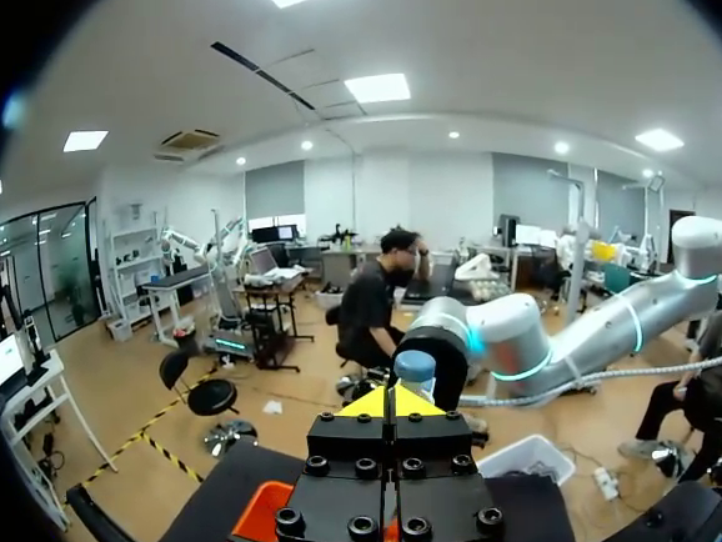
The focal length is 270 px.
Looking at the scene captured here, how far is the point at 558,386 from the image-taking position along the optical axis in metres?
0.281

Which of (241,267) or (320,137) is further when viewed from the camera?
(320,137)

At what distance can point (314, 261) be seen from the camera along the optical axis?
5.183 metres

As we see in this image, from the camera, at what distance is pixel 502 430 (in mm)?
1237

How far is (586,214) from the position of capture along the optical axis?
3.930m

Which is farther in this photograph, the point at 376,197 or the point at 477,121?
the point at 376,197

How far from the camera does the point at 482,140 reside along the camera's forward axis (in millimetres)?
3589

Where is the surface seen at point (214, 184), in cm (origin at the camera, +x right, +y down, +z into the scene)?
(-318.0, -189.0, 486.7)

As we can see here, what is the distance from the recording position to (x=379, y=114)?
2998 mm

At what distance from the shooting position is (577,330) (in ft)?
0.961

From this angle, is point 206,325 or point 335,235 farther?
point 335,235

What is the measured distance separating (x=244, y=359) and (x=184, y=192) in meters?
3.742

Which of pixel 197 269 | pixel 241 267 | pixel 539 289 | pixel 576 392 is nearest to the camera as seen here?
pixel 576 392

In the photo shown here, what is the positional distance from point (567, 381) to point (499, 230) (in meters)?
4.917

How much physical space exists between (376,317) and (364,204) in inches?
147.17

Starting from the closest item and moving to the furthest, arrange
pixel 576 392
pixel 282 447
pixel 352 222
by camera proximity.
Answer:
1. pixel 282 447
2. pixel 576 392
3. pixel 352 222

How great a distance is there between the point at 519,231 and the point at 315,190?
4035mm

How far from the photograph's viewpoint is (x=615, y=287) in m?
1.431

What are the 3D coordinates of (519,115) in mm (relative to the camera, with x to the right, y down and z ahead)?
(1911, -2025, 2484)

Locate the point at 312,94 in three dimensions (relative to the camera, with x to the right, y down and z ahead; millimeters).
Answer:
(-562, -1905, 2367)

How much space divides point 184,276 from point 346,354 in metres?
2.307

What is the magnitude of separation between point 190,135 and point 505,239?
5334 mm

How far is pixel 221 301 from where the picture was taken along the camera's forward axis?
7.849 ft
